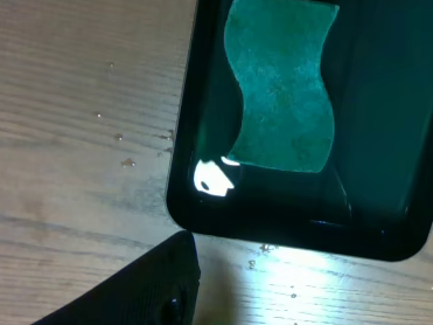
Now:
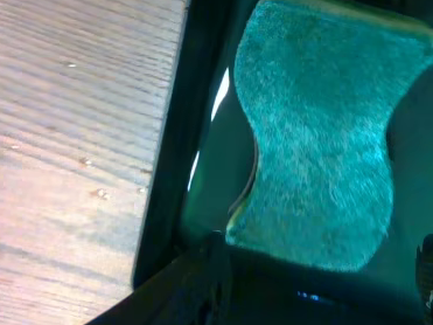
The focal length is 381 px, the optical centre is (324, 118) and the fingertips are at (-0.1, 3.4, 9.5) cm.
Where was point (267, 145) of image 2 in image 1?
[248, 89]
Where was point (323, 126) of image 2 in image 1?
[281, 63]
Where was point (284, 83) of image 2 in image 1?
[254, 41]
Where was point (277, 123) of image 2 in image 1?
[253, 70]
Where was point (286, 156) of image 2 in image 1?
[261, 91]
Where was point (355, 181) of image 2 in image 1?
[307, 103]
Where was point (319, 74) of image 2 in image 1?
[273, 31]
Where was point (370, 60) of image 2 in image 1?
[301, 20]
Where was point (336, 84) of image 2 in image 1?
[284, 37]
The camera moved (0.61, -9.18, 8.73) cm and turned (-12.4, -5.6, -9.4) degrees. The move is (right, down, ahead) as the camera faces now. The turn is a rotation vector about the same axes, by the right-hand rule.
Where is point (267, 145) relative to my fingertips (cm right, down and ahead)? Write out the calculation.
Same point in image 1: (248, 89)
Lens distortion: small
Corrected for the turn = (248, 89) rotated by (12.4, 5.6, 9.4) degrees = (296, -5)
Disparity in y = -5 − 145 = -150 px
Pixels from centre = -5 − 118 = -123 px
Depth = (focal length × move down − pixels from centre × move ahead) / disparity = (381 × (-9.18) − (-123) × 8.73) / (-150) = (-3497.58 − (-1073.79)) / (-150) = -2423.79 / (-150) = 16.2 cm
Right of the camera = (x − centre x) × depth / focal length = (267 − 324) × 16.2 / 381 = -2.4 cm
Down from the camera = (y − centre y) × depth / focal length = (145 − 118) × 16.2 / 381 = 1.1 cm
From the fingertips = (right, down, depth) − fingertips = (-2.4, 1.1, 16.2) − (-0.1, 3.4, 9.5) = (-2.3, -2.3, 6.7) cm
Between the fingers? no
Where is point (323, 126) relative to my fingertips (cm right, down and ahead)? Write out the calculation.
Same point in image 1: (281, 63)
Lens distortion: small
Corrected for the turn = (281, 63) rotated by (12.4, 5.6, 9.4) degrees = (334, -28)
Disparity in y = -28 − 126 = -154 px
Pixels from centre = -28 − 118 = -146 px
Depth = (focal length × move down − pixels from centre × move ahead) / disparity = (381 × (-9.18) − (-146) × 8.73) / (-154) = (-3497.58 − (-1274.58)) / (-154) = -2223 / (-154) = 14.4 cm
Right of the camera = (x − centre x) × depth / focal length = (323 − 324) × 14.4 / 381 = 0.0 cm
Down from the camera = (y − centre y) × depth / focal length = (126 − 118) × 14.4 / 381 = 0.3 cm
From the fingertips = (right, down, depth) − fingertips = (0.0, 0.3, 14.4) − (-0.1, 3.4, 9.5) = (0.1, -3.1, 4.9) cm
Between the fingers? no
